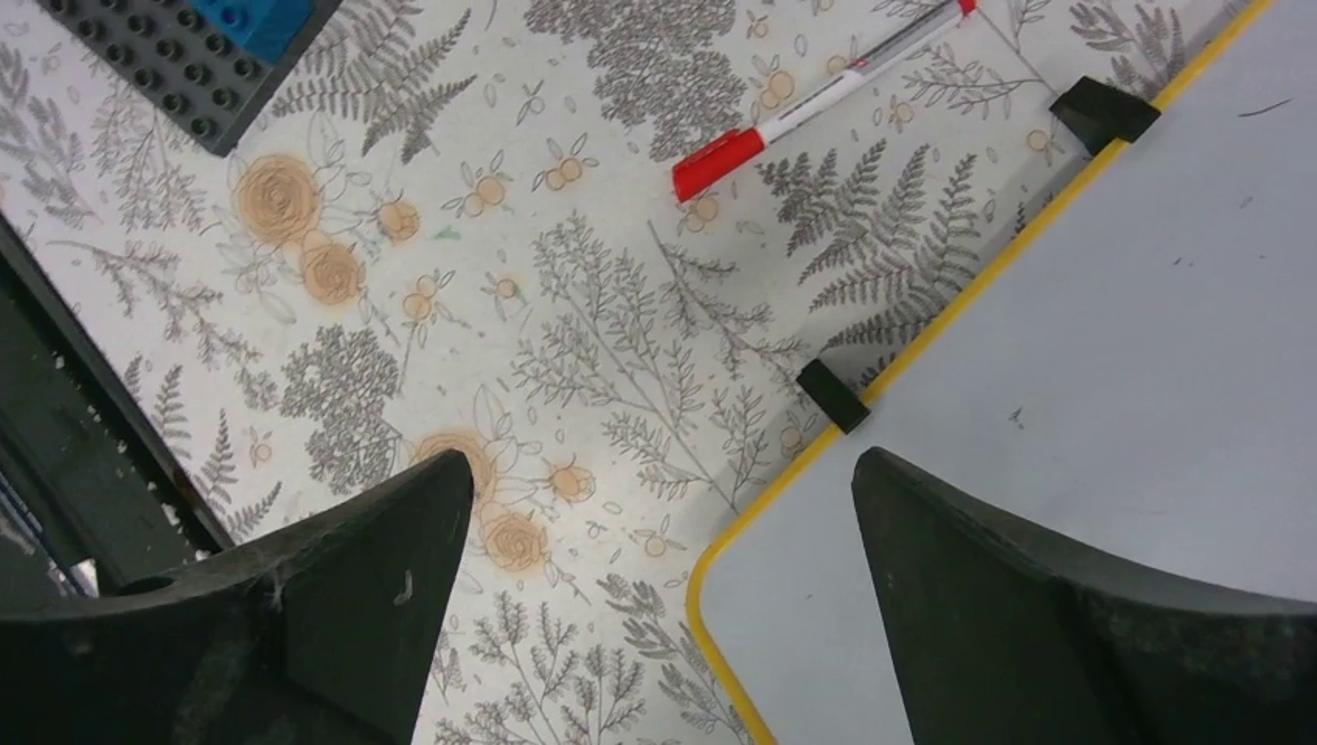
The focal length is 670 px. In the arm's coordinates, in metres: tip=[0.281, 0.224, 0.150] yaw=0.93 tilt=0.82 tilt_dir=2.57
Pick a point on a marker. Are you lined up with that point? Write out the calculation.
Marker: at (808, 93)
Spot straight below the gripper: (688, 402)
Error right in the picture ~ 0.049 m
Error up in the picture ~ 0.128 m
Picture right, in the arm's axes = (cos(yaw), sin(yaw)) = (cos(0.93), sin(0.93)) = (0.598, 0.802)
Picture up, in the arm's axes = (-sin(yaw), cos(yaw)) = (-0.802, 0.598)
Move = error right * picture right + error up * picture up = 0.049 * (0.598, 0.802) + 0.128 * (-0.802, 0.598) = (-0.073, 0.116) m
Goal = tip + move = (0.281, 0.224) + (-0.073, 0.116) = (0.208, 0.340) m
Length of the move = sqrt((-0.073)**2 + 0.116**2) = 0.137 m
Lined up (within 0.02 m)? 0.137 >= 0.02, so no
